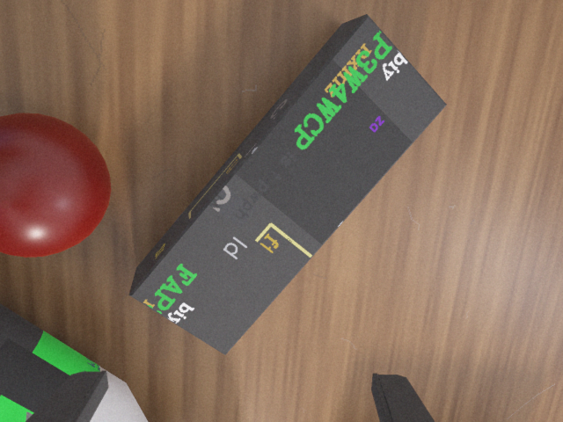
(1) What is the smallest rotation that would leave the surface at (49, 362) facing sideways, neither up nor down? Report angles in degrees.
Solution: 10
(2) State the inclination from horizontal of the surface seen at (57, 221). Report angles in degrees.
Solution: 36
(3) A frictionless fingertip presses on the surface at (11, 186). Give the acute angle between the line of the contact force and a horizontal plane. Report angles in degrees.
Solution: 80
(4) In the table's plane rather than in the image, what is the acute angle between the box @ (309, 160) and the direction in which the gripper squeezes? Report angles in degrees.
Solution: 49
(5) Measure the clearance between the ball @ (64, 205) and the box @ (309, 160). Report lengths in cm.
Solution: 2.2
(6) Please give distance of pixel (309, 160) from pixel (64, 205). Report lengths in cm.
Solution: 7.4
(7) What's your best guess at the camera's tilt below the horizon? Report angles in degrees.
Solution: 70
